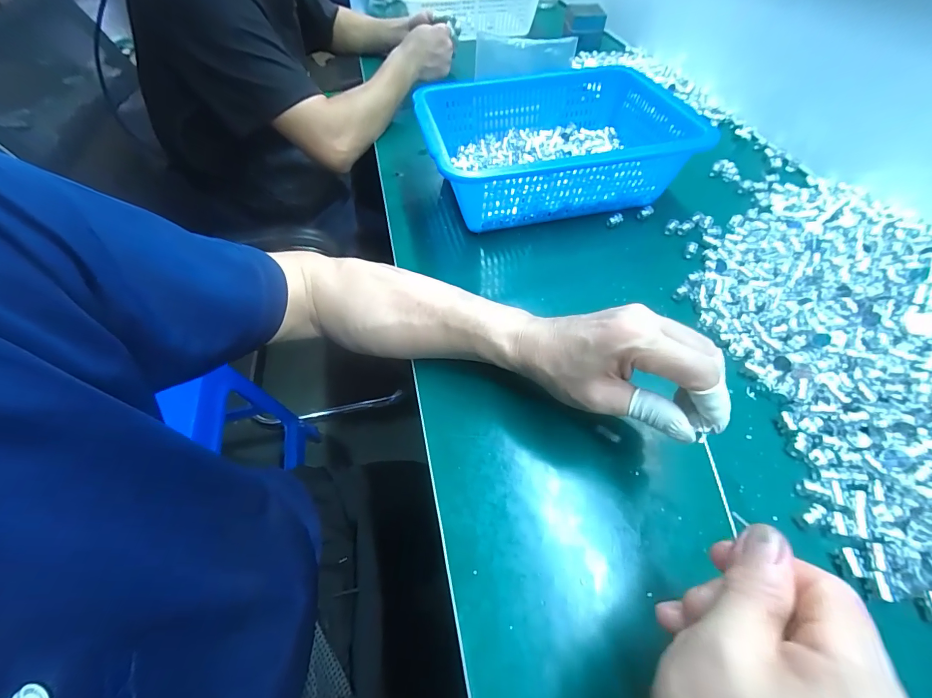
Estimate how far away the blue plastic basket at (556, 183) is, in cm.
48.5
